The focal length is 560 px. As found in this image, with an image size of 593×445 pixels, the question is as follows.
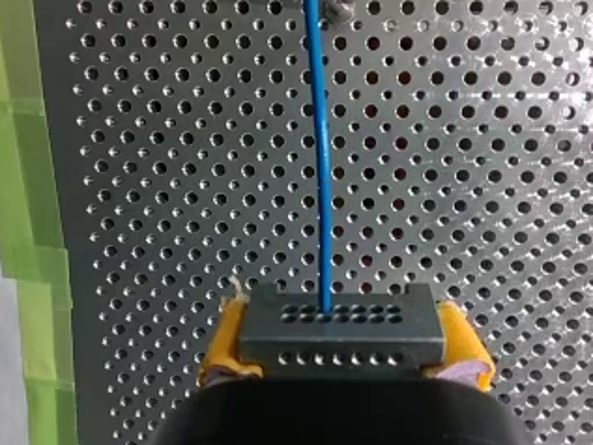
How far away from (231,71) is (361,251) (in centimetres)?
14.4

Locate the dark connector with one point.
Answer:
(341, 326)

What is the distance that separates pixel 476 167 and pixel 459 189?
1.8 cm

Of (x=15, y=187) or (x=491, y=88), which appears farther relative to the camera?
(x=15, y=187)

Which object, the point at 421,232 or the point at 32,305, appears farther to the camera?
the point at 32,305

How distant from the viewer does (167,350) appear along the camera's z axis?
0.421 meters

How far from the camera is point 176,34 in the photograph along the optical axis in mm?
361

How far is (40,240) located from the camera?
16.22 inches

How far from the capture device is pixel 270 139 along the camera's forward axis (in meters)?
0.369

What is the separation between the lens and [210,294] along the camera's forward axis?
0.407m

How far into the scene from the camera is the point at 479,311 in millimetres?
378

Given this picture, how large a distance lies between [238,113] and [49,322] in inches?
8.41

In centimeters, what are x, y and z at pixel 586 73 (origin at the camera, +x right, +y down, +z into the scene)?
(17.3, -8.9, 33.1)

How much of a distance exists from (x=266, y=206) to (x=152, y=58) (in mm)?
117

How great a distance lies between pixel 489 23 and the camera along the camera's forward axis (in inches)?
13.06

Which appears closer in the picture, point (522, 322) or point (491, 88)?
point (491, 88)

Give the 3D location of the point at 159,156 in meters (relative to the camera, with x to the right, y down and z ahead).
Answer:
(-0.090, -0.044, 0.383)

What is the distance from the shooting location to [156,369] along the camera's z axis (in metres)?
0.427
